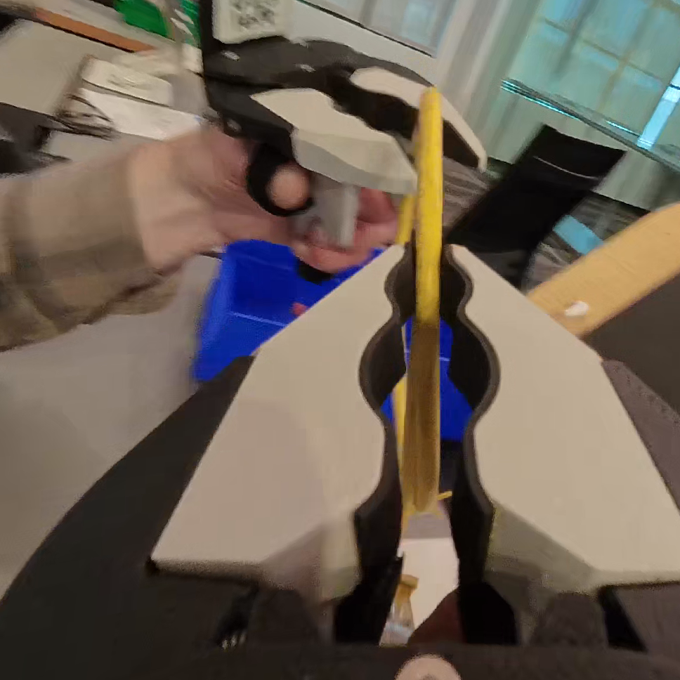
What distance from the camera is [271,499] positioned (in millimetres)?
75

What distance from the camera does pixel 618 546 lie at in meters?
0.063

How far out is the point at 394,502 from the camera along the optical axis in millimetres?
77

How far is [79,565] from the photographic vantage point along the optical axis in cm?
7.1

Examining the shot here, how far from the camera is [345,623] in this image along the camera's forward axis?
1.123ft

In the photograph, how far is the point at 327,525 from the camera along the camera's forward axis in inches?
2.78

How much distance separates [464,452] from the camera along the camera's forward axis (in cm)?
7.7

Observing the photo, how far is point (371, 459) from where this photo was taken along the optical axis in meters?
0.078

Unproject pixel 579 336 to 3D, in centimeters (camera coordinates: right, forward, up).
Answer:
(16.5, 35.6, 0.3)

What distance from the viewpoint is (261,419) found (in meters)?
0.086
